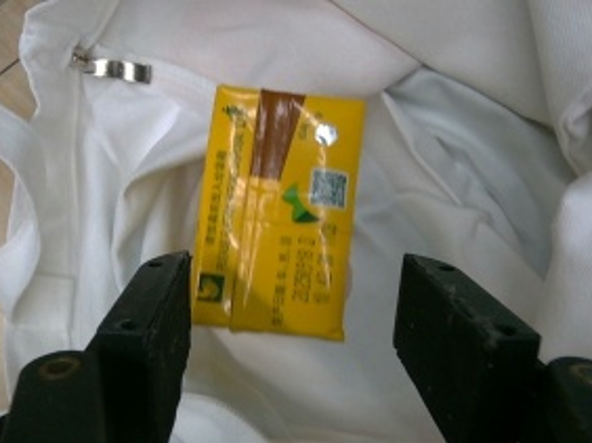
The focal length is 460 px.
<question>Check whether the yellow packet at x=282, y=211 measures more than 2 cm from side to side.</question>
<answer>yep</answer>
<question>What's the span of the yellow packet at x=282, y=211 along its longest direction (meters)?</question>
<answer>0.06 m</answer>
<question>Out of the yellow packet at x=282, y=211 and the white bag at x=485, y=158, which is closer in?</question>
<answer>the yellow packet</answer>
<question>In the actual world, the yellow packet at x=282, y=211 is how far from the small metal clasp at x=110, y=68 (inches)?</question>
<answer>6 in</answer>
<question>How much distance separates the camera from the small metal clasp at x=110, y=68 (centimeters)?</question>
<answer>21 cm</answer>
